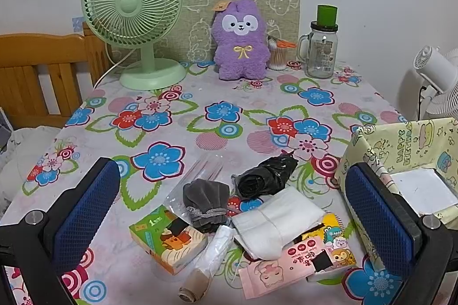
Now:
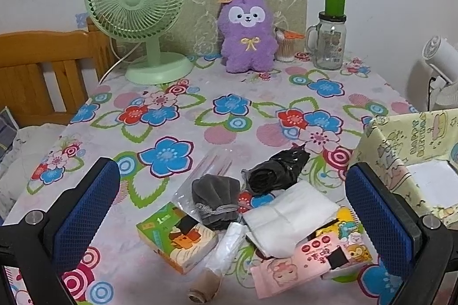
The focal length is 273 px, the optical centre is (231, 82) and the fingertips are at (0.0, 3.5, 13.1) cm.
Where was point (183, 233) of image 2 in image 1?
[174, 234]
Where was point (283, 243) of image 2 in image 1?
[270, 246]
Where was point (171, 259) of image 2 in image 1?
[162, 260]
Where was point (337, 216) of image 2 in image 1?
[323, 221]
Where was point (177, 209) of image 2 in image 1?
[168, 212]
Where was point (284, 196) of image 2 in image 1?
[272, 201]
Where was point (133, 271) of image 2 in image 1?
[126, 270]
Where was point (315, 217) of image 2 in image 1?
[301, 222]
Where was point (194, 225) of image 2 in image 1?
[184, 228]
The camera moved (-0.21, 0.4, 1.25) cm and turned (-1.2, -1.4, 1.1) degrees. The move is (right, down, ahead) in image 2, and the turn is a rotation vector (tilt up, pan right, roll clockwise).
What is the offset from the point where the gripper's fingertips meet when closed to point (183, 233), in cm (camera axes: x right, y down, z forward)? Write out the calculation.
Match in image 1: (174, 234)
Lens distortion: too large to triangulate
Estimated depth: about 24.4 cm
Right of the camera: about -4.8 cm
Down from the camera: about 15.4 cm
From the fingertips = (right, down, depth) - fingertips = (-4.8, 15.4, 24.4) - (0.0, 3.5, 13.1) = (-4.8, 11.9, 11.3) cm
Would the fingertips close on that exact spot? no
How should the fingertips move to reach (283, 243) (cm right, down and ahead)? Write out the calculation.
Match in image 1: (270, 246)
Lens distortion: too large to triangulate
Estimated depth: about 22.1 cm
Right of the camera: about 4.9 cm
Down from the camera: about 15.2 cm
From the fingertips = (right, down, depth) - fingertips = (4.9, 15.2, 22.1) - (0.0, 3.5, 13.1) = (4.9, 11.7, 9.0) cm
Would the fingertips close on that exact spot? no
